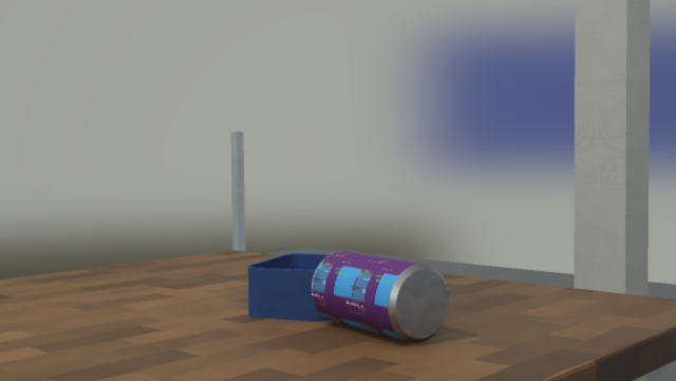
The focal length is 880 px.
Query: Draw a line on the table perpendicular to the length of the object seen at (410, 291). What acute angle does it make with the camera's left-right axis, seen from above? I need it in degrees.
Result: 35
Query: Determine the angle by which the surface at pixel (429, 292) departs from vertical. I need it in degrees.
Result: 0
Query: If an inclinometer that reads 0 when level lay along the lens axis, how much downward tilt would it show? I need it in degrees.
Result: 3
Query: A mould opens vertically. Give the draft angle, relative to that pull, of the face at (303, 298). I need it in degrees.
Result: 0
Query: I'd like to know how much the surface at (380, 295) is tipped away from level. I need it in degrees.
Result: 76
